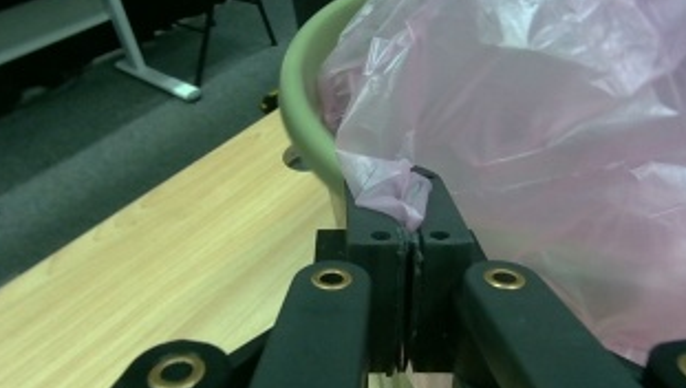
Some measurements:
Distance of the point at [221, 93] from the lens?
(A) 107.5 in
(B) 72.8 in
B
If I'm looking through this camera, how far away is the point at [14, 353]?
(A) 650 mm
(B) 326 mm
B
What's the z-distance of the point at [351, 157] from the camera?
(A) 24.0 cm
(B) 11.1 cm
B
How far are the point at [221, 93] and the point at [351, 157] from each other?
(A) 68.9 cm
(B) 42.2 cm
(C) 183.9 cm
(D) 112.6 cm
C
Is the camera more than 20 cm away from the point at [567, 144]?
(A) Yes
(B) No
B
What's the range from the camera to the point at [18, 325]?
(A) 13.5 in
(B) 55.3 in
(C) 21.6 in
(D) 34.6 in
A
